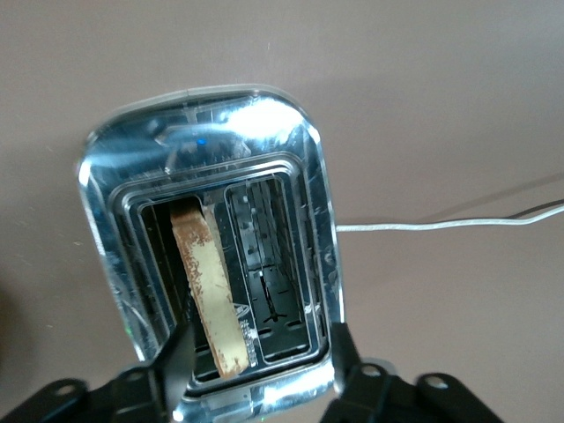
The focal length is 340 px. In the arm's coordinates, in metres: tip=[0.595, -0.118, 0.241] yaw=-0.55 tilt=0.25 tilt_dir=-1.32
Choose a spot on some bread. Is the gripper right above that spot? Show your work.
Bread: at (209, 292)
Going straight down, the gripper lands at: (247, 270)
Offset right in the picture ≈ -0.025 m
Offset up in the picture ≈ -0.003 m
Picture right, in the arm's axes = (cos(yaw), sin(yaw)) = (cos(-0.55), sin(-0.55)) = (0.853, -0.523)
Picture up, in the arm's axes = (-sin(yaw), cos(yaw)) = (0.523, 0.853)
Move = offset right · picture right + offset up · picture up = -0.025 · (0.853, -0.523) + (-0.003) · (0.523, 0.853) = (-0.023, 0.011) m
Target = tip + move = (0.595, -0.118) + (-0.023, 0.011) = (0.572, -0.107) m
Length of the move = √((-0.023)² + 0.011²) = 0.025 m
Lined up (within 0.02 m)? 0.025 ≥ 0.02, so no
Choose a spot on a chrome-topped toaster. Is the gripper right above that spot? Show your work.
Chrome-topped toaster: at (204, 132)
Going straight down, the gripper lands at: (247, 270)
Offset right in the picture ≈ -0.021 m
Offset up in the picture ≈ 0.092 m
Picture right, in the arm's axes = (cos(yaw), sin(yaw)) = (cos(-0.55), sin(-0.55)) = (0.853, -0.523)
Picture up, in the arm's axes = (-sin(yaw), cos(yaw)) = (0.523, 0.853)
Move = offset right · picture right + offset up · picture up = -0.021 · (0.853, -0.523) + 0.092 · (0.523, 0.853) = (0.030, 0.089) m
Target = tip + move = (0.595, -0.118) + (0.030, 0.089) = (0.625, -0.029) m
Length of the move = √(0.030² + 0.089²) = 0.094 m
Lined up (within 0.02 m)? 0.094 ≥ 0.02, so no
